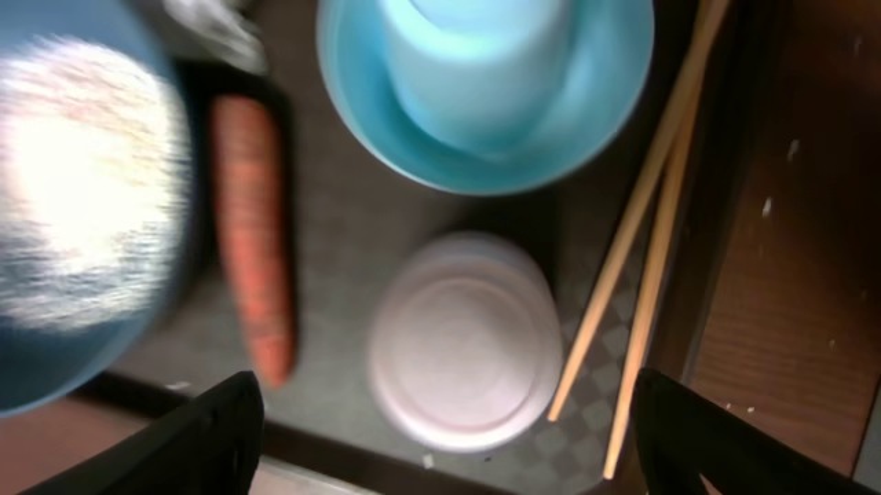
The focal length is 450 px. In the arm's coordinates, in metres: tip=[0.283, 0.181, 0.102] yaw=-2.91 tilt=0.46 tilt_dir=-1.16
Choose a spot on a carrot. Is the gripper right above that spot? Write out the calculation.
Carrot: at (249, 205)
Spot straight below the gripper: (445, 373)
Gap right in the picture ~ -0.090 m
Gap up in the picture ~ 0.054 m
Picture right, in the arm's axes = (cos(yaw), sin(yaw)) = (cos(-2.91), sin(-2.91)) = (-0.973, -0.230)
Picture up, in the arm's axes = (-sin(yaw), cos(yaw)) = (0.230, -0.973)
Move = gap right * picture right + gap up * picture up = -0.090 * (-0.973, -0.230) + 0.054 * (0.230, -0.973) = (0.100, -0.032) m
Goal = tip + move = (0.283, 0.181) + (0.100, -0.032) = (0.383, 0.149) m
Length of the move = sqrt(0.100**2 + (-0.032)**2) = 0.105 m
Lined up (within 0.02 m)? 0.105 >= 0.02, so no
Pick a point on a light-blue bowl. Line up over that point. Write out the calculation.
Light-blue bowl: at (613, 22)
Spot straight below the gripper: (445, 373)
Gap right in the picture ~ 0.057 m
Gap up in the picture ~ 0.118 m
Picture right, in the arm's axes = (cos(yaw), sin(yaw)) = (cos(-2.91), sin(-2.91)) = (-0.973, -0.230)
Picture up, in the arm's axes = (-sin(yaw), cos(yaw)) = (0.230, -0.973)
Move = gap right * picture right + gap up * picture up = 0.057 * (-0.973, -0.230) + 0.118 * (0.230, -0.973) = (-0.028, -0.128) m
Goal = tip + move = (0.283, 0.181) + (-0.028, -0.128) = (0.255, 0.053) m
Length of the move = sqrt((-0.028)**2 + (-0.128)**2) = 0.131 m
Lined up before the move (within 0.02 m)? 0.131 >= 0.02, so no
